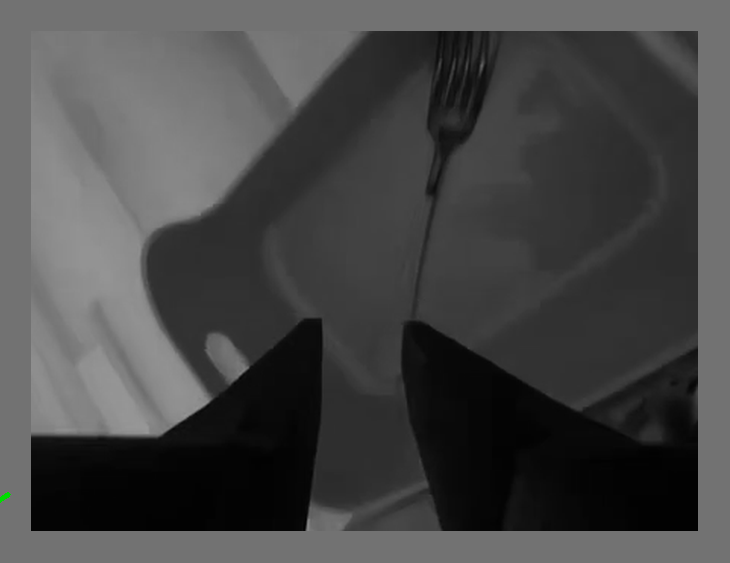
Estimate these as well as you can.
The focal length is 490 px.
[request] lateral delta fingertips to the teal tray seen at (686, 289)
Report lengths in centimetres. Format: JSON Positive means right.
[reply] {"right_cm": 12.9}
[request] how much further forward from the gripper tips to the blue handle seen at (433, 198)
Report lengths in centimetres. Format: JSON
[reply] {"value_cm": 13.1}
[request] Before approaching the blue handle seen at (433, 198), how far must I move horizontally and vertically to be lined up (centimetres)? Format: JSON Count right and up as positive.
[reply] {"right_cm": 4.0, "up_cm": 0.5}
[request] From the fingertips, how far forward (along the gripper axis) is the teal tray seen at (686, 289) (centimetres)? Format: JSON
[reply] {"value_cm": 7.7}
